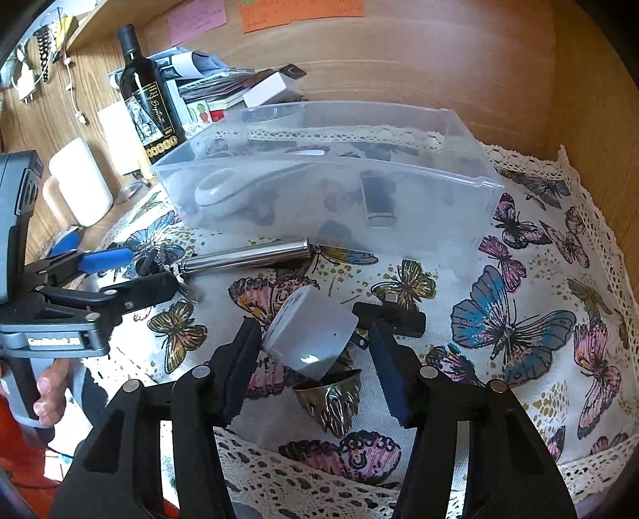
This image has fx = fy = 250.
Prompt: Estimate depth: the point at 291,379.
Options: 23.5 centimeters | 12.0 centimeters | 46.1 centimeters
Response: 12.0 centimeters

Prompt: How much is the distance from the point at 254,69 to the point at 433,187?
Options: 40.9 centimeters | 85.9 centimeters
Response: 40.9 centimeters

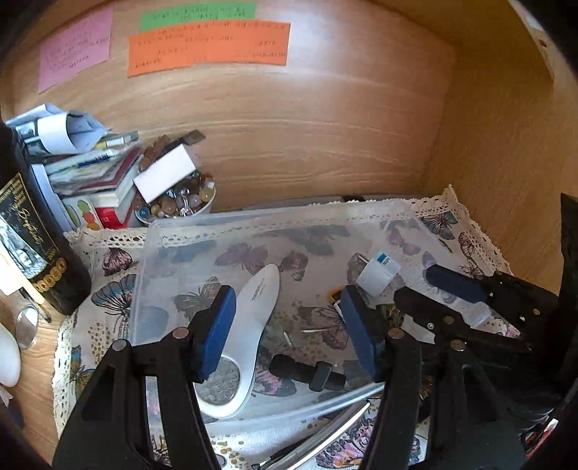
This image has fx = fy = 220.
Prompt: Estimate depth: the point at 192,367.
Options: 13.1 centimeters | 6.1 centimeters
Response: 6.1 centimeters

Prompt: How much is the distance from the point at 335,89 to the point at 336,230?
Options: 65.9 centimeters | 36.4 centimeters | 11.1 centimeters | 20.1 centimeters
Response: 20.1 centimeters

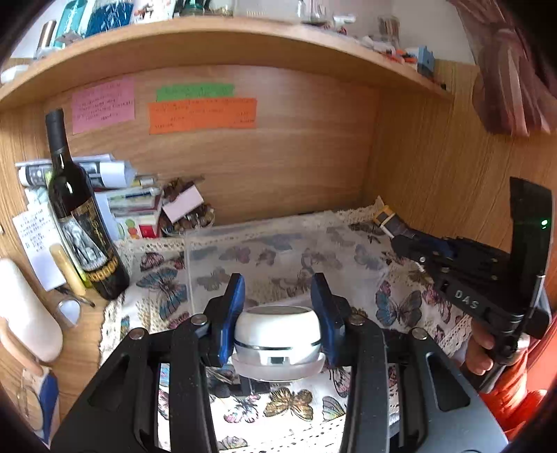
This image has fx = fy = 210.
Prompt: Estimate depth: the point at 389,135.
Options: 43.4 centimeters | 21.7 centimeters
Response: 43.4 centimeters

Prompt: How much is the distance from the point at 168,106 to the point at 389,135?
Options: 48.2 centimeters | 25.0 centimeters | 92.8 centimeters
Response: 48.2 centimeters

